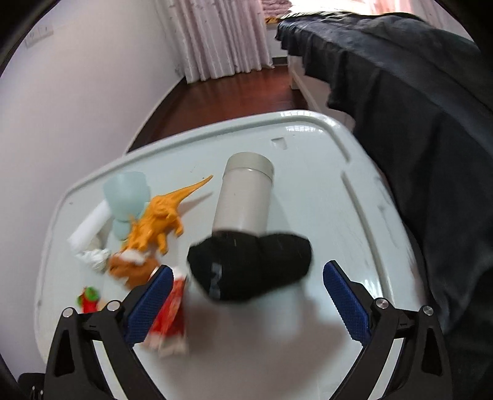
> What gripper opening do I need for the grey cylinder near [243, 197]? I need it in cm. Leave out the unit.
4.5
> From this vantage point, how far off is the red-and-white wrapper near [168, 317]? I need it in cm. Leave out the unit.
12.2
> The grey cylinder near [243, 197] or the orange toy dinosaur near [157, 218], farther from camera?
orange toy dinosaur
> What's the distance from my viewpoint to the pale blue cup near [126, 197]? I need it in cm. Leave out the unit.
19.3
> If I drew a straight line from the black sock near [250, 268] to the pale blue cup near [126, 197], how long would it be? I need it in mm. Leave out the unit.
171
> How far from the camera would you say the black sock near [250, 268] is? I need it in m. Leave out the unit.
0.123
